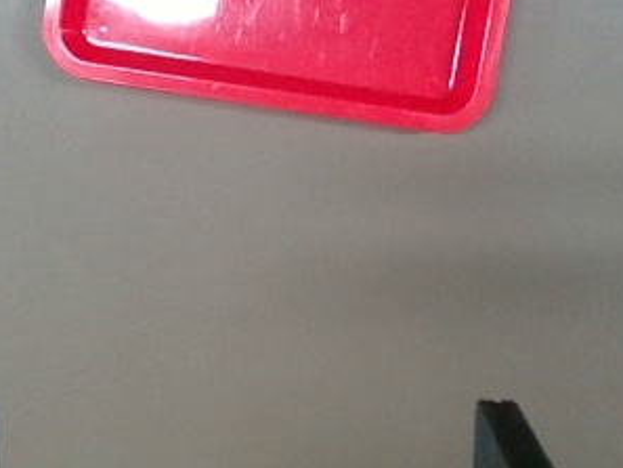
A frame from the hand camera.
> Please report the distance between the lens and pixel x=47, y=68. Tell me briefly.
60 centimeters or so.
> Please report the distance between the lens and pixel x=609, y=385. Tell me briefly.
69 centimeters or so.
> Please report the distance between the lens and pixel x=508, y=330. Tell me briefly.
67 centimeters or so.
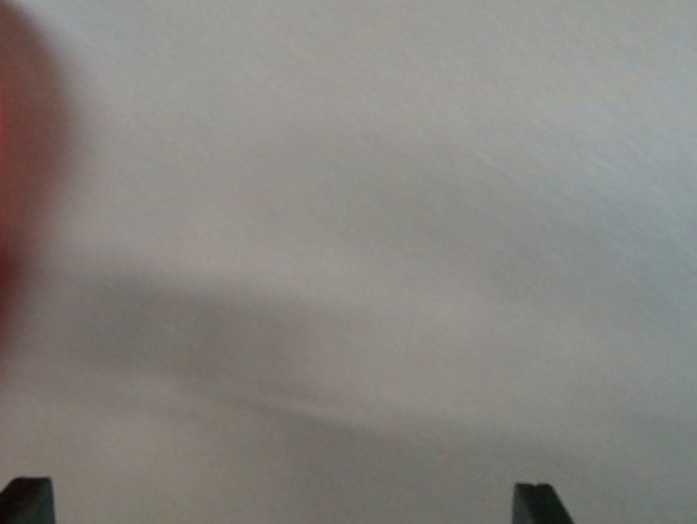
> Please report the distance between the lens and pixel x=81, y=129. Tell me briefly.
20 centimeters or so.
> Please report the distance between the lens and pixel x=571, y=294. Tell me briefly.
22 centimeters or so.
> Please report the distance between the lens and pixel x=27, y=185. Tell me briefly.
20 centimeters or so.
